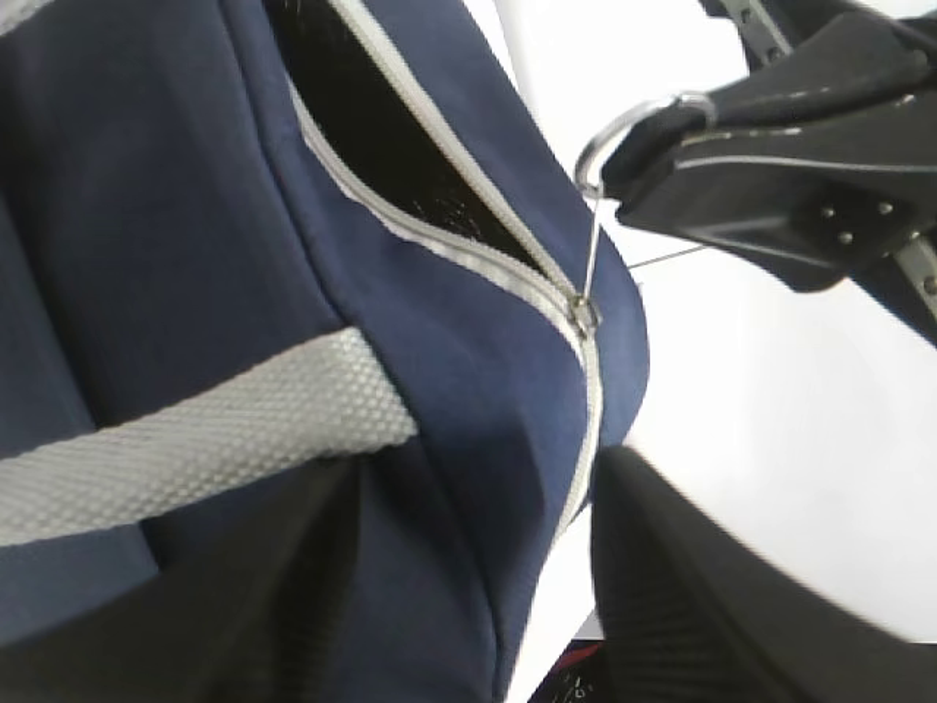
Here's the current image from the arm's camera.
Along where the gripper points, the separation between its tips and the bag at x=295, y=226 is 0.014 meters.
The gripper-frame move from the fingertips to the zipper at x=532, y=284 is 0.008 meters right, 0.037 meters up and 0.022 meters forward.
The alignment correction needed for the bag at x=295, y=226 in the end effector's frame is 0.031 meters left and 0.050 meters up.
